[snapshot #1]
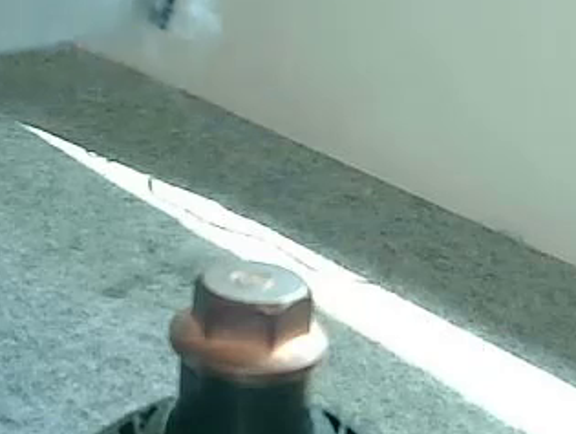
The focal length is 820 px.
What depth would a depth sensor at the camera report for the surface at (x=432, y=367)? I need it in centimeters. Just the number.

36.9

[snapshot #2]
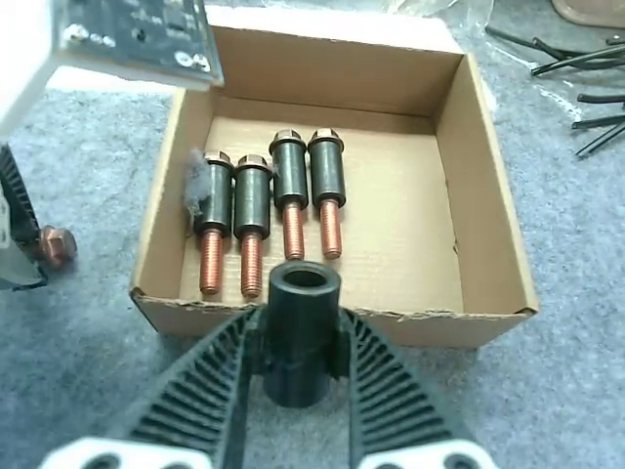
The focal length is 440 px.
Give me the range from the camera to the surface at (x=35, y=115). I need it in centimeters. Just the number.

24.5

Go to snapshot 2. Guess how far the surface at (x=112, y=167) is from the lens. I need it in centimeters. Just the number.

23.4

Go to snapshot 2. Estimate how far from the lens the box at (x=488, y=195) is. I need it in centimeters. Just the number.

20.5

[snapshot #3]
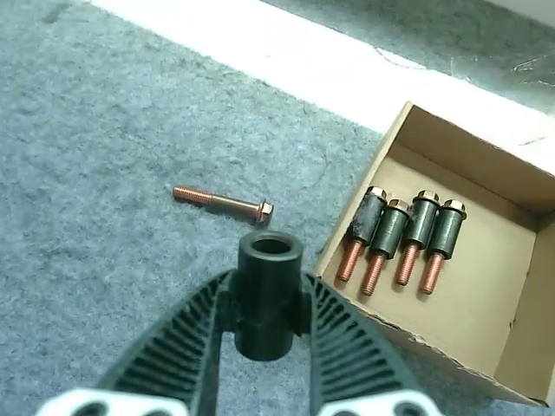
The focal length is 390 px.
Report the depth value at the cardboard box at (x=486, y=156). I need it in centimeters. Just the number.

29.3

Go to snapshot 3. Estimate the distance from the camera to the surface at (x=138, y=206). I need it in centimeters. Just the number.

28.4

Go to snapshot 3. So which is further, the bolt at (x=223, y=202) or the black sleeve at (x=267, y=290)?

bolt

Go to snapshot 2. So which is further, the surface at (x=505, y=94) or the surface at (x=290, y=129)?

surface at (x=505, y=94)

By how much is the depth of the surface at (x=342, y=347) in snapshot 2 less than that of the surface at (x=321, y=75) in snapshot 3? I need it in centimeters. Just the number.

23.8

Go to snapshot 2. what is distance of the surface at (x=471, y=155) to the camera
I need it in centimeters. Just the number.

22.6

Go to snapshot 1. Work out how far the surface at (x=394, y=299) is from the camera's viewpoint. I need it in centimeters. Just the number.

41.7

